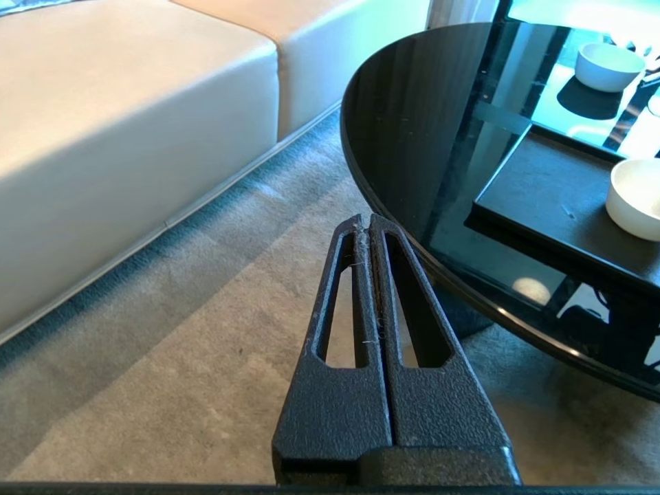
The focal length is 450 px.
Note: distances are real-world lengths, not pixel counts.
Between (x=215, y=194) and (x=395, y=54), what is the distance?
497mm

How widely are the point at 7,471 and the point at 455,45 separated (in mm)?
1132

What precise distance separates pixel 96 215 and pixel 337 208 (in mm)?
620

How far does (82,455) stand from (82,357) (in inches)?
7.61

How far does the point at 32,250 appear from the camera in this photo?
2.288ft

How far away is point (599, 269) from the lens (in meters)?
0.51

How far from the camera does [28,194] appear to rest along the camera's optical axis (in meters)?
0.64

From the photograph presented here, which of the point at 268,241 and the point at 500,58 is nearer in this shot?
the point at 500,58

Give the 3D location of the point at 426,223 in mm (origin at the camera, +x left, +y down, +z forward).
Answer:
(-117, -28, 549)

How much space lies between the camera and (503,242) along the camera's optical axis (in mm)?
535

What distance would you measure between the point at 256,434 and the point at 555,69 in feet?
2.95

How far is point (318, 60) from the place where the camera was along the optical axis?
44.28 inches

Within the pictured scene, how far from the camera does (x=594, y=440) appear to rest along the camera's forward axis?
2.690 ft

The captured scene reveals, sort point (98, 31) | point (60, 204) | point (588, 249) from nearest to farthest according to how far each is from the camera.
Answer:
1. point (588, 249)
2. point (60, 204)
3. point (98, 31)

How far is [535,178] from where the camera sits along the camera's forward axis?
62.2cm

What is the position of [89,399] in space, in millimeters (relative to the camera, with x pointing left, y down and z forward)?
(439, 278, 811)

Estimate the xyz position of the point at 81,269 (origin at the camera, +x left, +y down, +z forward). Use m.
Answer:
(0.448, 0.040, 0.806)

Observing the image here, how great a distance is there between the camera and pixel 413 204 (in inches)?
22.55

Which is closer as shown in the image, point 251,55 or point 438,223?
point 438,223

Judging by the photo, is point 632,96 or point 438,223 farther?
point 632,96

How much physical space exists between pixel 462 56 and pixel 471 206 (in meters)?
0.47

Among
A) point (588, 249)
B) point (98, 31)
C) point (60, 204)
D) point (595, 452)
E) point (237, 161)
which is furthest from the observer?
point (237, 161)

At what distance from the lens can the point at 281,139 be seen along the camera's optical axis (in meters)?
1.19
